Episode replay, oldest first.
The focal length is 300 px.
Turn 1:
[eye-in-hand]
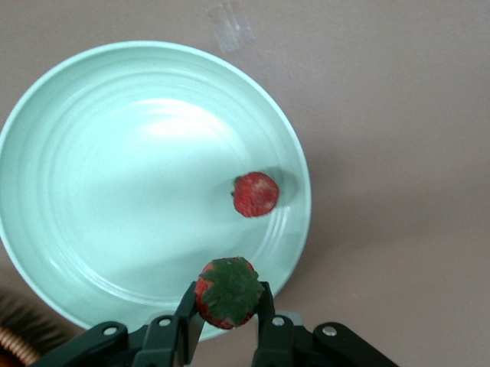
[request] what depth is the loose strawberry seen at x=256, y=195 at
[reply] 7.2 inches.
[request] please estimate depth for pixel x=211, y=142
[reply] 8.0 inches.
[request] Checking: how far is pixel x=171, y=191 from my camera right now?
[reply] 8.2 inches.
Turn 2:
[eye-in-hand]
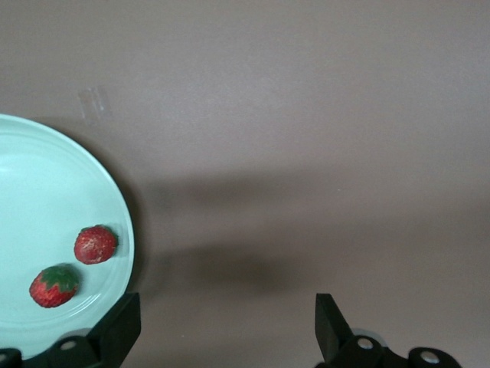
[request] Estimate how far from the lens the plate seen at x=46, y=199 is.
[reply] 9.6 inches.
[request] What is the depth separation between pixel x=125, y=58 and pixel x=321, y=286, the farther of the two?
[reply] 1.7 inches.
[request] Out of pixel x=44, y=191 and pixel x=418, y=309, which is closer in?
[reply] Pixel x=44, y=191.
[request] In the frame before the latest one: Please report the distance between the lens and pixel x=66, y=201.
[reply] 8.1 inches.
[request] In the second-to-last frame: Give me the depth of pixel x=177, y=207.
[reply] 8.3 inches.
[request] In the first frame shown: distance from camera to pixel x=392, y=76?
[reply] 8.0 inches.
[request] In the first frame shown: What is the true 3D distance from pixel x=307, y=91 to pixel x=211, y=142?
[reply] 2.9 inches.
